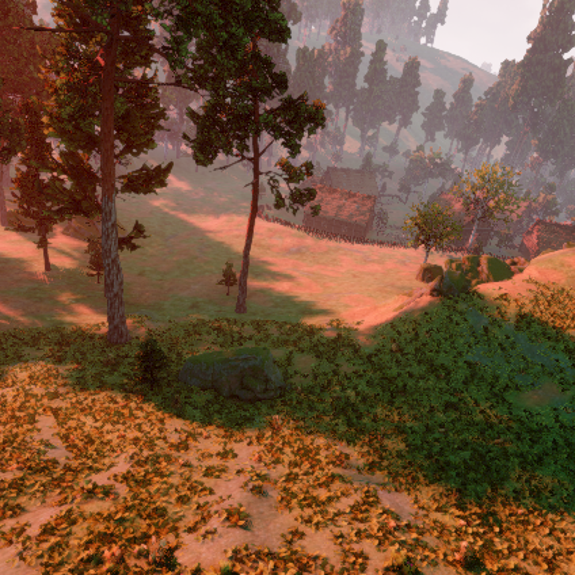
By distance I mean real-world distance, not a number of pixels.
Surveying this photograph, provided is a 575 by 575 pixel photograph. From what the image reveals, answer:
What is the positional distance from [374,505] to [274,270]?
4384 cm

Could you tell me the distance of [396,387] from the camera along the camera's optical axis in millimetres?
25533

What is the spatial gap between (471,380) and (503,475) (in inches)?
294

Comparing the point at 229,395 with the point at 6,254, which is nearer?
the point at 229,395

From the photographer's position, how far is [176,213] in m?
77.7

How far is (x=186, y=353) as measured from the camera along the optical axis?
1276 inches

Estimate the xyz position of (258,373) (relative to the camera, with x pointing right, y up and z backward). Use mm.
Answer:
(-1611, -5192, -26178)

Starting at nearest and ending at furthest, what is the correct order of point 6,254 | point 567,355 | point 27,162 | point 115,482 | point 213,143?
point 115,482
point 567,355
point 213,143
point 27,162
point 6,254

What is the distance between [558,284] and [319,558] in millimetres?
30498

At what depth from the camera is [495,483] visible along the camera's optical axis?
17565 millimetres

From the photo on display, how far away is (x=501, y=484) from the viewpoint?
17525 mm

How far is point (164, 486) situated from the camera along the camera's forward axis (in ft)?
51.1

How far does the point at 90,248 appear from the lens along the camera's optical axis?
52851 mm

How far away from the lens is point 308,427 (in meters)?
22.5

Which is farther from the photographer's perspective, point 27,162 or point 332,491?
point 27,162

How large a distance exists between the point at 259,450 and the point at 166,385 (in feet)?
29.4

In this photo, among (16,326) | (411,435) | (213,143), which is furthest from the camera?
(16,326)

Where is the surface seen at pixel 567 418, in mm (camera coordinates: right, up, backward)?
(14343, -6717, -20712)

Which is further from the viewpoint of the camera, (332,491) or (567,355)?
(567,355)

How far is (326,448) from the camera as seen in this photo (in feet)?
65.6

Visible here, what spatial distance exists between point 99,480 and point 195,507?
4.06 m

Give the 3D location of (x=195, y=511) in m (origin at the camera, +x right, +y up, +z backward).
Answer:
(-2.93, -7.40, -14.55)

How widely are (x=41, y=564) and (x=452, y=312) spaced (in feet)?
88.4
